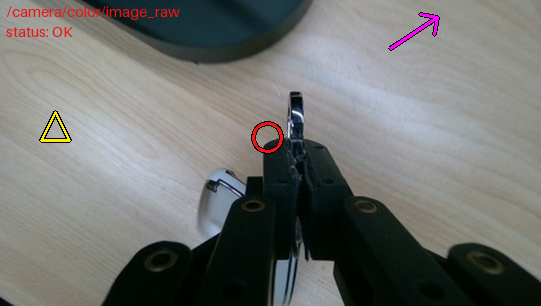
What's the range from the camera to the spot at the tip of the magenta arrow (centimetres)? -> about 18.8 cm
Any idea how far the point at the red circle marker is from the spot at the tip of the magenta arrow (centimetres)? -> about 14.2 cm
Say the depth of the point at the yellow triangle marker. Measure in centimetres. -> about 18.5 cm
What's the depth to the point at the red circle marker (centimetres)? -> about 18.7 cm
